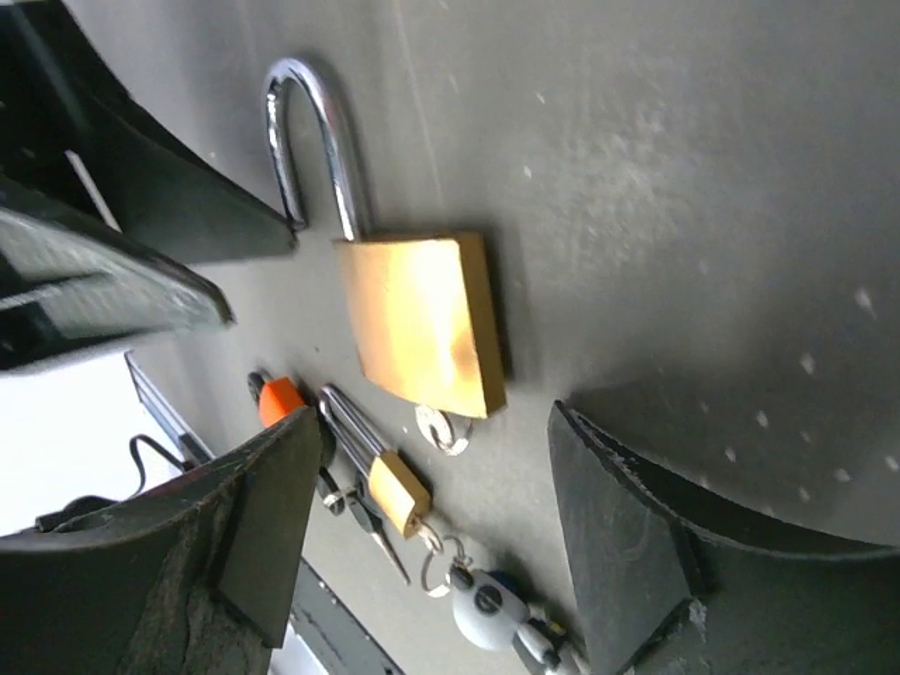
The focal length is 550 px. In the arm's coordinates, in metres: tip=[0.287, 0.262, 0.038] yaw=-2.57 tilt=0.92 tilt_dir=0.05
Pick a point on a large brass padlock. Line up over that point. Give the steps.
Large brass padlock: pixel (419, 305)
Where the gripper would land: (464, 403)
Gap right in the image ≈ -0.017 m
Gap up in the image ≈ 0.024 m
Image right, in the arm's axes = (cos(yaw), sin(yaw)) = (cos(-2.57), sin(-2.57)) = (-0.841, -0.541)
Image up, in the arm's axes = (-sin(yaw), cos(yaw)) = (0.541, -0.841)
Move = gap right * image right + gap up * image up = -0.017 * (-0.841, -0.541) + 0.024 * (0.541, -0.841) = (0.027, -0.011) m
New position = tip + move = (0.287, 0.262) + (0.027, -0.011) = (0.314, 0.251) m
Length of the move = sqrt(0.027^2 + (-0.011)^2) = 0.029 m
Lined up to begin with (within 0.02 m)? 0.029 >= 0.02, so no
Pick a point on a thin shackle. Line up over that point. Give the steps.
Thin shackle: pixel (342, 155)
Where the gripper would land: (464, 403)
Gap right in the image ≈ -0.071 m
Gap up in the image ≈ 0.058 m
Image right, in the arm's axes = (cos(yaw), sin(yaw)) = (cos(-2.57), sin(-2.57)) = (-0.841, -0.541)
Image up, in the arm's axes = (-sin(yaw), cos(yaw)) = (0.541, -0.841)
Move = gap right * image right + gap up * image up = -0.071 * (-0.841, -0.541) + 0.058 * (0.541, -0.841) = (0.091, -0.010) m
New position = tip + move = (0.287, 0.262) + (0.091, -0.010) = (0.378, 0.252) m
Length of the move = sqrt(0.091^2 + (-0.010)^2) = 0.092 m
Lined up to begin with (within 0.02 m)? 0.092 >= 0.02, so no
